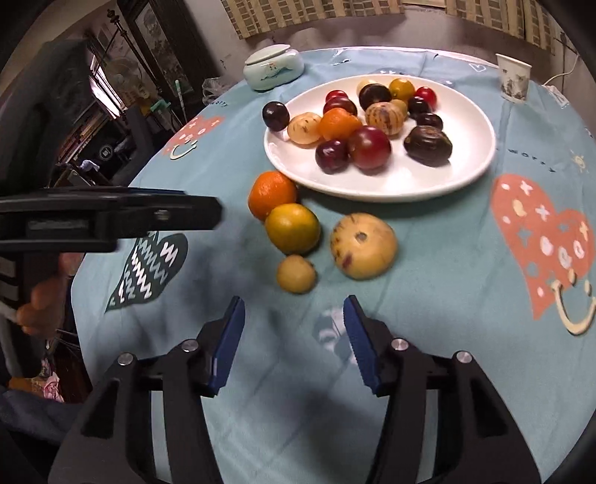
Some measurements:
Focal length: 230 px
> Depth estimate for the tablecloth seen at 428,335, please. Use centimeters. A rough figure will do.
12 cm
